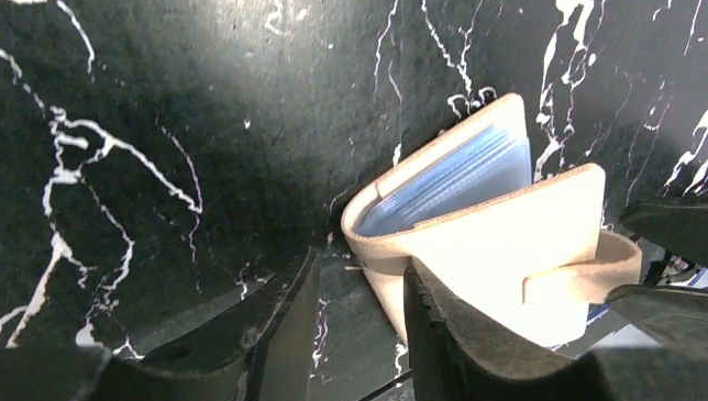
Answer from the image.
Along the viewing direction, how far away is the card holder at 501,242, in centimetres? Depth: 14.8 cm.
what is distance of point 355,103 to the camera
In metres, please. It's about 0.132 m away.
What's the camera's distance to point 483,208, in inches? Point 483,208 sits about 5.4 in away.
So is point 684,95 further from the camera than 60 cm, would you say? No.
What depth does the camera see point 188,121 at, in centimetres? Roughly 11.0 cm.
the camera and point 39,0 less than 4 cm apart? No.
